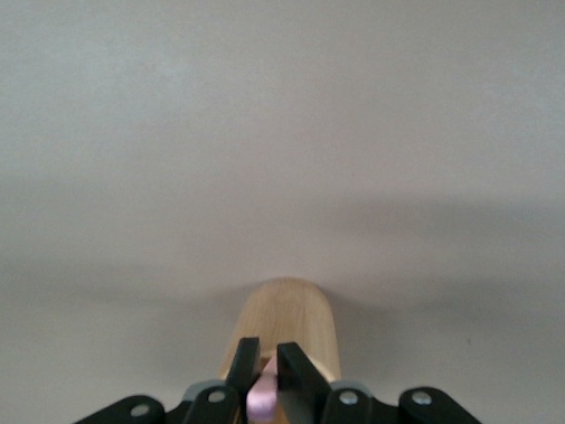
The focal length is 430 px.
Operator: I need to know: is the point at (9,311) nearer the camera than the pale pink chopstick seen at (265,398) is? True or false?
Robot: False.
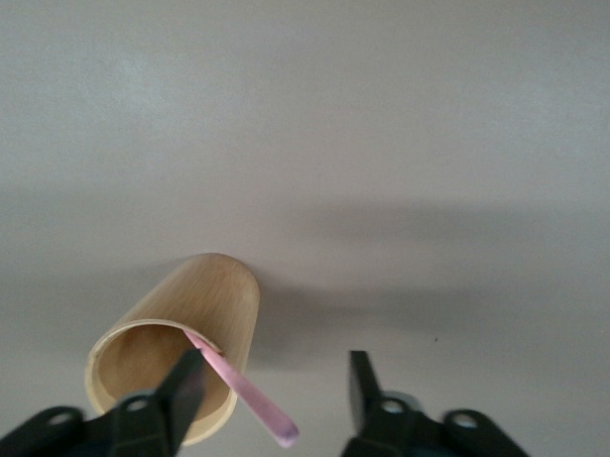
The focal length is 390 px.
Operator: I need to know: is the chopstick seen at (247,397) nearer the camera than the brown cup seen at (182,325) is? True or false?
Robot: True.
